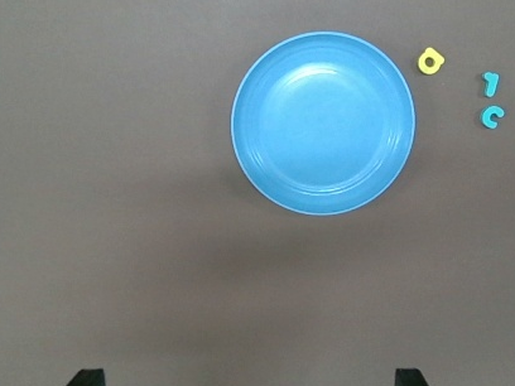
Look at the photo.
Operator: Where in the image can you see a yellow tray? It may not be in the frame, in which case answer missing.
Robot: missing
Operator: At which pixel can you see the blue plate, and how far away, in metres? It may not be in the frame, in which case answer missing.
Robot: (x=322, y=124), 0.543 meters
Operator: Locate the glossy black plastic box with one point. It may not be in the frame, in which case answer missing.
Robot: missing
